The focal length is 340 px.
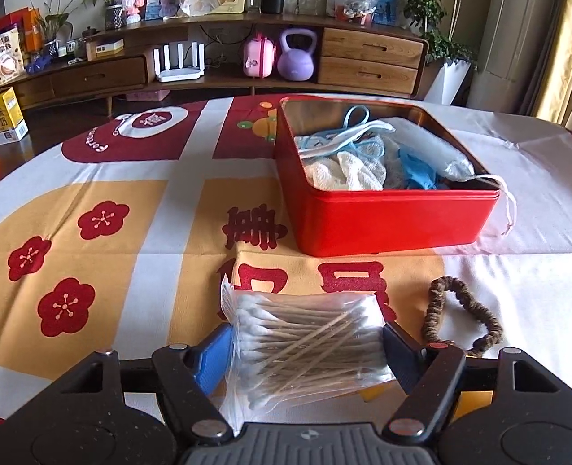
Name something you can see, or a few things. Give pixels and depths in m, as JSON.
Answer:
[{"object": "red tin box", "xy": [384, 224], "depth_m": 0.240}, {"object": "brown scrunchie", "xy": [460, 313], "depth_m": 0.220}, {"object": "wooden sideboard", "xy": [222, 62], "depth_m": 1.640}]

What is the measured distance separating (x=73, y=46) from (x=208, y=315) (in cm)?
191.2

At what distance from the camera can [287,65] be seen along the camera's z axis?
4.685 feet

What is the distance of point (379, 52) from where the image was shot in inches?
53.20

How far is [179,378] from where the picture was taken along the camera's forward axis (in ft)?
0.262

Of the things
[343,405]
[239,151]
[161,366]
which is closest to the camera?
[161,366]

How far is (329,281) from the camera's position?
238 mm

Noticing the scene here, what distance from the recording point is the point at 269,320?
0.141 metres

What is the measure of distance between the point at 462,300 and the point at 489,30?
178.9 centimetres

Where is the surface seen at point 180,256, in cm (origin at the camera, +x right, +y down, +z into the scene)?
(-8.1, 1.8, 24.9)

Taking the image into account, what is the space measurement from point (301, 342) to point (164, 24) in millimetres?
1630

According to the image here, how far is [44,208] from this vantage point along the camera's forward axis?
28.7cm

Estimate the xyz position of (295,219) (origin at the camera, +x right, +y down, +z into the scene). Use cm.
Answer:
(0.7, -1.0, 26.5)

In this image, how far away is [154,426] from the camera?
0.056m

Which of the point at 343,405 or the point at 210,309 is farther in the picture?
the point at 210,309

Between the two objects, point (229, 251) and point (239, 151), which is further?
point (239, 151)

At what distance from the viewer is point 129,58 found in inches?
51.15

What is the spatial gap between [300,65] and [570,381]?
1.535 m
